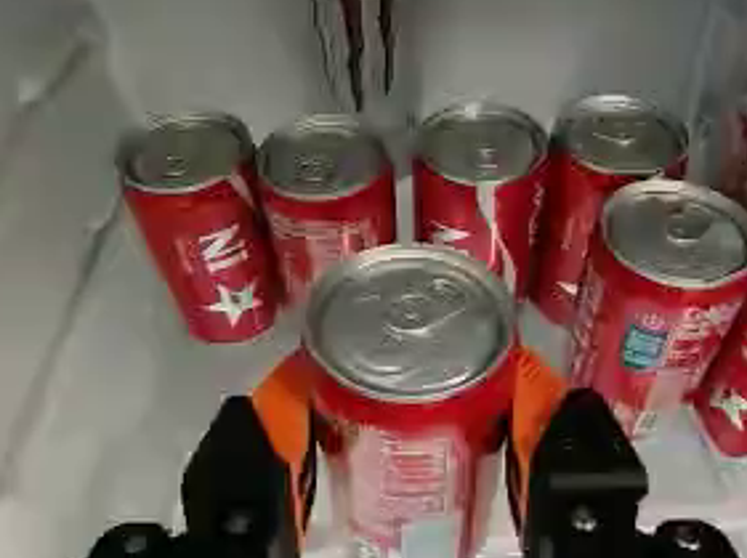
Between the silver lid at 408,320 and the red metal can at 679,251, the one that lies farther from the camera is the red metal can.
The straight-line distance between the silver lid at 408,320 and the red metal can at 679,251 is 11.0 centimeters.
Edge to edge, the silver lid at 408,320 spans 5.2 centimeters.
